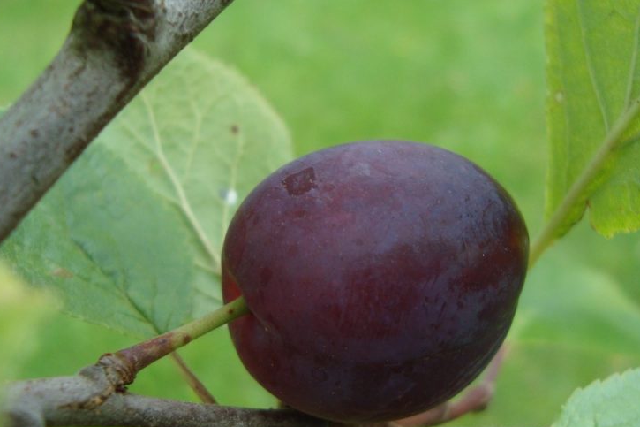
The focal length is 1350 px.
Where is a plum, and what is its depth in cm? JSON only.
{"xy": [374, 278], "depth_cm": 16.4}
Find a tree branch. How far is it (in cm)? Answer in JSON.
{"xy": [156, 413], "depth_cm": 15.6}
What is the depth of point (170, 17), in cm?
15.4
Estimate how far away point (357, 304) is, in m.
0.163
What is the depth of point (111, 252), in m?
0.194
